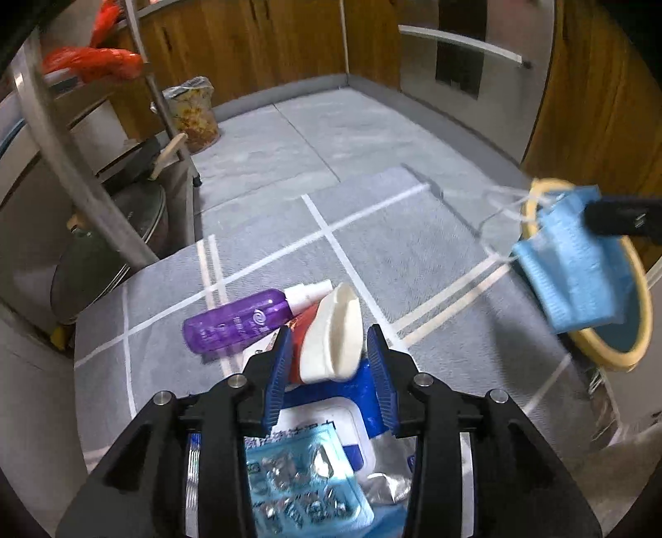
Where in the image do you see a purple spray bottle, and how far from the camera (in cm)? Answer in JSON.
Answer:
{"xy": [236, 323], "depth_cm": 17.8}

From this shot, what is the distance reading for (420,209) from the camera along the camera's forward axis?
25.6 centimetres

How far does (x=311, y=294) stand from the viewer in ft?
0.630

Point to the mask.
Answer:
(575, 265)

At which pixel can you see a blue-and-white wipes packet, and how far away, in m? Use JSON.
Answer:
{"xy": [331, 410], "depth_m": 0.140}

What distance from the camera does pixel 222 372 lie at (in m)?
0.184

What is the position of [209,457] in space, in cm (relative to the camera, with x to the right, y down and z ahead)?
(-2.9, 4.5, 4.5)

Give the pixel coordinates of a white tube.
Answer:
[335,335]

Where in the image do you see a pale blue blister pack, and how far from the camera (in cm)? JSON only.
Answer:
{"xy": [302, 476], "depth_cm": 10.5}

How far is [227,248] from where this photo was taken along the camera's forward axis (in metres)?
0.254

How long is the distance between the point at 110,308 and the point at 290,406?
26.0 cm

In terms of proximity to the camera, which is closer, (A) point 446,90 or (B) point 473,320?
(B) point 473,320

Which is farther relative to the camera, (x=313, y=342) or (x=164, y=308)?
(x=164, y=308)

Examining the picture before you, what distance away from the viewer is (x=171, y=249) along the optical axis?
0.420 metres

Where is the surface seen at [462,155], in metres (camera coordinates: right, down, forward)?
(0.452, -0.391, 0.709)

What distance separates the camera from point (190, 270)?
0.243 meters

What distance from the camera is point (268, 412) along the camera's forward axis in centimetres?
6.8

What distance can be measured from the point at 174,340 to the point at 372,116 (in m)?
1.049

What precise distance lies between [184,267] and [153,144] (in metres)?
0.508

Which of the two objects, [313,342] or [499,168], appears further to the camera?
[499,168]

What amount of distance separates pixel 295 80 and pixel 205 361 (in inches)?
53.74

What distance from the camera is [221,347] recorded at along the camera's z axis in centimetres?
18.2
